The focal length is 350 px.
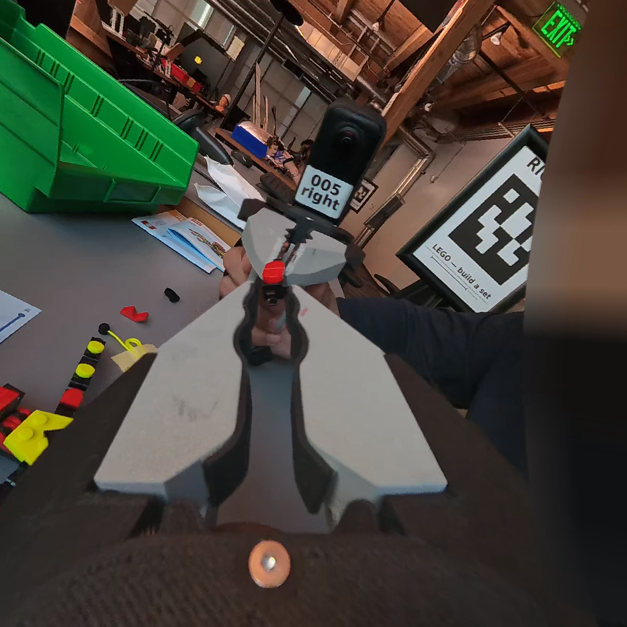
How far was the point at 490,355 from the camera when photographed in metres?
0.417

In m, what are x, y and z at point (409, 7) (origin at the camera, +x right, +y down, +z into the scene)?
(0.800, -2.650, 3.212)

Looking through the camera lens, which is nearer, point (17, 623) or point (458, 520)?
point (17, 623)

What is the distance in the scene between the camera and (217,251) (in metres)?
0.464

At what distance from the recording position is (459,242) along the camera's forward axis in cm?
74.8

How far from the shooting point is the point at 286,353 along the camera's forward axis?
293 mm

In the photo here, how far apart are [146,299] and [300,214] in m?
0.142

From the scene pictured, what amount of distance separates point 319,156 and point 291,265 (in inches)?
5.75

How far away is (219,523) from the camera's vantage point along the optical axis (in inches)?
6.57

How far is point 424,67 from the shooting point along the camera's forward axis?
3.364 meters

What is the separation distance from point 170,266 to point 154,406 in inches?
11.96

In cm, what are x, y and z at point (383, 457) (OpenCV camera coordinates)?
(1.3, 2.8, 7.0)

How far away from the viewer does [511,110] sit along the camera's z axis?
4917mm

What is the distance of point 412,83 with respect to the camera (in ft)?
11.189

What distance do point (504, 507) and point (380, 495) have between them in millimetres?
21

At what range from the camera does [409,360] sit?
433 millimetres

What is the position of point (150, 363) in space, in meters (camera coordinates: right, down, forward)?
(-0.043, 0.013, 0.086)
